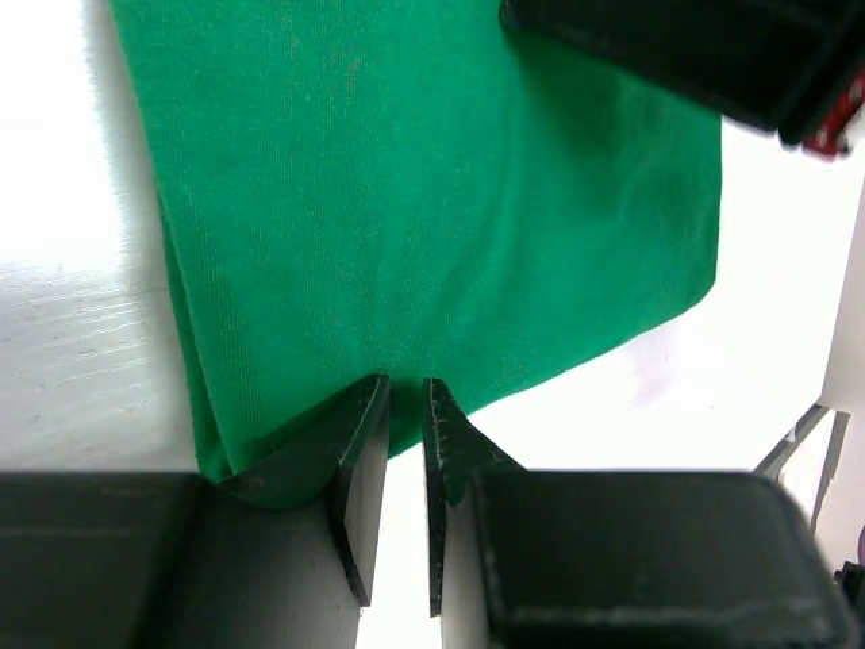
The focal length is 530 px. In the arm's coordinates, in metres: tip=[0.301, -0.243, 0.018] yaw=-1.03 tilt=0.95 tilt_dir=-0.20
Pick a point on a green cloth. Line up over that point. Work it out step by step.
Green cloth: at (412, 192)
Spot straight below the gripper: (389, 384)
Error right in the image ~ 0.010 m
Error up in the image ~ 0.054 m
Image right, in the arm's axes = (cos(yaw), sin(yaw)) = (cos(-1.03), sin(-1.03)) = (0.515, -0.857)
Image up, in the arm's axes = (-sin(yaw), cos(yaw)) = (0.857, 0.515)
Move = error right * image right + error up * image up = 0.010 * (0.515, -0.857) + 0.054 * (0.857, 0.515) = (0.051, 0.019) m
Goal = tip + move = (0.301, -0.243) + (0.051, 0.019) = (0.352, -0.224) m
Length of the move = sqrt(0.051**2 + 0.019**2) = 0.054 m
Lined up before moving (within 0.02 m)? 0.054 >= 0.02, so no
